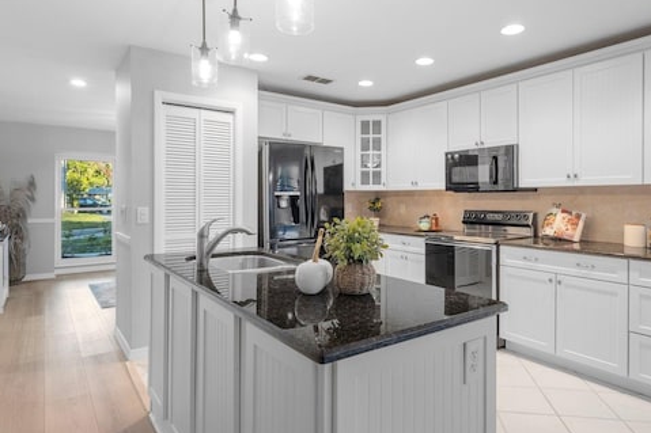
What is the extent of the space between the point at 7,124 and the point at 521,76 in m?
7.22

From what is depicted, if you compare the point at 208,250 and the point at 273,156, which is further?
the point at 273,156

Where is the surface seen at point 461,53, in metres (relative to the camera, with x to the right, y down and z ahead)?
(1.10, -1.31, 3.45)

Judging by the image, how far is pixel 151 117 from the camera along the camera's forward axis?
139 inches

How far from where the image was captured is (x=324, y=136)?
4.81 m

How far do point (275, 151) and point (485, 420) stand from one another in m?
3.19

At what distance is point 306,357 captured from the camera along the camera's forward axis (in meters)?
1.14

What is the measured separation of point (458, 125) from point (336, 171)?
1365 millimetres

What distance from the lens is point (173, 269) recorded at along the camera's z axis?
6.87 feet

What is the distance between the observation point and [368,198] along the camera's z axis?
219 inches

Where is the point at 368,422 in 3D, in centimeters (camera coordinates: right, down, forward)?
(12, 54, 116)

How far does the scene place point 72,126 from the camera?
7.40m

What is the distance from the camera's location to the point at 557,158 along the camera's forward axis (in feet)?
11.1

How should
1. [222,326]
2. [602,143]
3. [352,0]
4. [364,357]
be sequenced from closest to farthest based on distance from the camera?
[364,357]
[222,326]
[352,0]
[602,143]

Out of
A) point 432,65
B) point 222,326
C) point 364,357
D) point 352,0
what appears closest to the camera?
point 364,357

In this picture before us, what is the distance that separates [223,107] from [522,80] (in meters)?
2.55

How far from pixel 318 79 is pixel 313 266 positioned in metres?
3.06

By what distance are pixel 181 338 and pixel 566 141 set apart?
3.03 meters

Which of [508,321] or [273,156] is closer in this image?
[508,321]

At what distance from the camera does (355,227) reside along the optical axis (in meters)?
1.53

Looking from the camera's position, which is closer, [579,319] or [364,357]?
[364,357]

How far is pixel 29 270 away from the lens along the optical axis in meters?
7.15

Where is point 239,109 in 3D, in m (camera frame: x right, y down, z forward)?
(-0.74, -0.94, 3.92)
